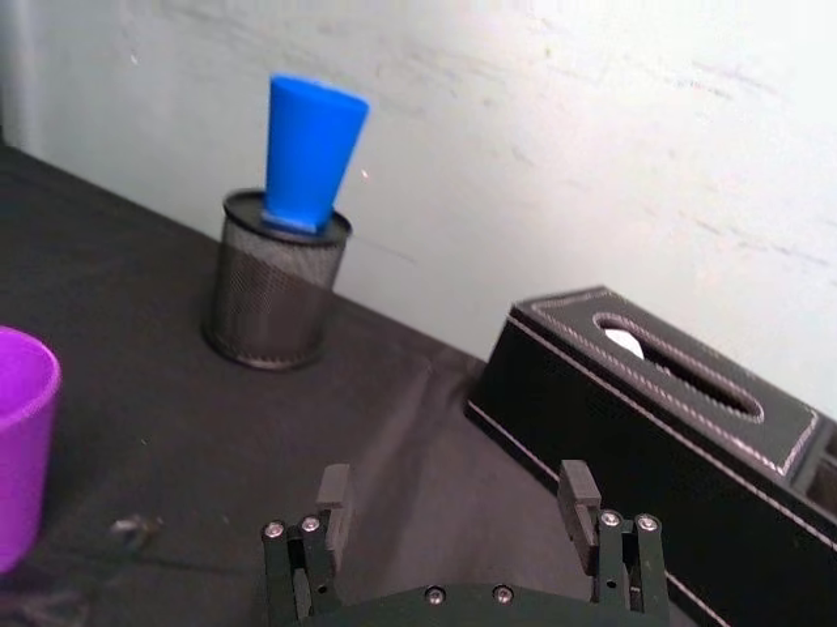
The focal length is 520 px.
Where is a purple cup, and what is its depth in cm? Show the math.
Location: (30, 371)
Endpoints: (30, 336), (30, 546)
Size in the image = 546 - 336 = 210 px
Actual size ~ 8.4 cm
Distance = focal length * actual size / size in the image = 520 * 8.4 / 210 = 20.8 cm
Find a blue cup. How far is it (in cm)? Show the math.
Location: (318, 120)
Endpoints: (269, 144), (344, 169)
Size in the image = sqrt((344 - 269)**2 + (169 - 144)**2) = 79 px
Actual size ~ 4.8 cm
Distance = focal length * actual size / size in the image = 520 * 4.8 / 79 = 31.6 cm
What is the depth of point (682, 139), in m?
0.557
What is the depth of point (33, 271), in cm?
36.6
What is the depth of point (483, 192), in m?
0.654
